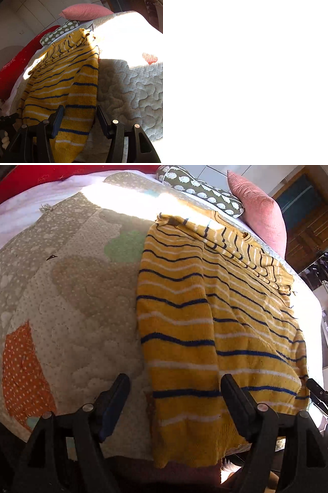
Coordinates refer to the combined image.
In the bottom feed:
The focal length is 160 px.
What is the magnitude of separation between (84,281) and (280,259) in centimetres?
58.1

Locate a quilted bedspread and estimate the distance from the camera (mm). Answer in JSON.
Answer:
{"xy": [70, 305], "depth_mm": 111}

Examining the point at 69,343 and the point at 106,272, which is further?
the point at 106,272

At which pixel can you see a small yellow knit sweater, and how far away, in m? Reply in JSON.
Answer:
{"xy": [209, 326], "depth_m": 0.132}

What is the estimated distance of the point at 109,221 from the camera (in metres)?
0.19

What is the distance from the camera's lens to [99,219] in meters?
0.19

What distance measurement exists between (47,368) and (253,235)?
2.097 feet

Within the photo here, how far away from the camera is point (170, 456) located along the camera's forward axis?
0.292 feet

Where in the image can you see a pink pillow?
(259, 213)

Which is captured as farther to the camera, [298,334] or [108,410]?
[298,334]

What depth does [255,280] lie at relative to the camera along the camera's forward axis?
0.879 feet

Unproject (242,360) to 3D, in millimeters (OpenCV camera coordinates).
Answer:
(82, 32, 144)

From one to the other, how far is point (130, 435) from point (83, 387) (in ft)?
0.17

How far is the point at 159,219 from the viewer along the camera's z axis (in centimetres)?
23.4

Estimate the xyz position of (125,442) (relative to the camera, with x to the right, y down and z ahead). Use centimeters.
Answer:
(-3.3, 8.9, 9.7)

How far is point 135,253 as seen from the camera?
0.591 ft

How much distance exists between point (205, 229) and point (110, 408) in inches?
11.87

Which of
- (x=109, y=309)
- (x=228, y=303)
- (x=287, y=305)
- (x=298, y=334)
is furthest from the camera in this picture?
(x=287, y=305)

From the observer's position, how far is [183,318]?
139mm

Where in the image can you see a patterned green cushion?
[201, 187]

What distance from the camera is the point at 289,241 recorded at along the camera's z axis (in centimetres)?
182.4
